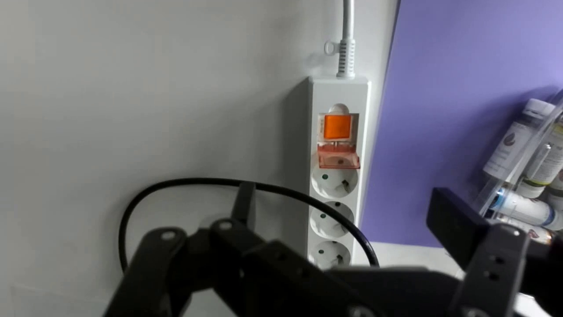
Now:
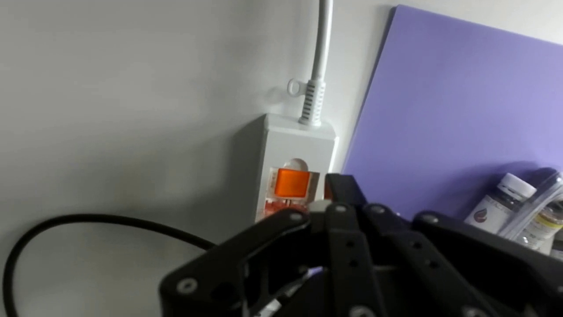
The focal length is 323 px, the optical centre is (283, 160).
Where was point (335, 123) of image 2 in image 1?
[367, 74]
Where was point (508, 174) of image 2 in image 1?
[531, 99]
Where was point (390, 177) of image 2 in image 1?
[422, 117]
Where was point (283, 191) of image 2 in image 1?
[330, 134]
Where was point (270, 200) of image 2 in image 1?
[321, 144]
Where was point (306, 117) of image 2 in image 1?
[342, 70]
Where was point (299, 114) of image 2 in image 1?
[336, 70]
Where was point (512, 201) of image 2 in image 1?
[536, 121]
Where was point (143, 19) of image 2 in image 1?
[206, 14]
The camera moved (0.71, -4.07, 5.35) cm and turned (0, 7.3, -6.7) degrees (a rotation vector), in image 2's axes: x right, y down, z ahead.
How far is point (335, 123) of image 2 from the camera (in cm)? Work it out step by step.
Same point in image 1: (367, 74)
Lens distortion: small
Without the rotation = (367, 74) rotated by (0, -7.3, 6.7) degrees = (333, 84)
Disparity in y = 84 − 123 = -39 px
Pixels from centre = 84 − 160 = -76 px
Depth = (focal length × move down − pixels from centre × move ahead) / disparity = (323 × (-4.07) − (-76) × 5.35) / (-39) = (-1314.61 − (-406.6)) / (-39) = -908.01 / (-39) = 23.3 cm
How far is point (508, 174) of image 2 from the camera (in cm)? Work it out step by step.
Same point in image 1: (531, 99)
Lens distortion: small
Without the rotation = (531, 99) rotated by (0, -7.3, 6.7) degrees = (476, 129)
Disparity in y = 129 − 174 = -45 px
Pixels from centre = 129 − 160 = -31 px
Depth = (focal length × move down − pixels from centre × move ahead) / disparity = (323 × (-4.07) − (-31) × 5.35) / (-45) = (-1314.61 − (-165.85)) / (-45) = -1148.76 / (-45) = 25.5 cm
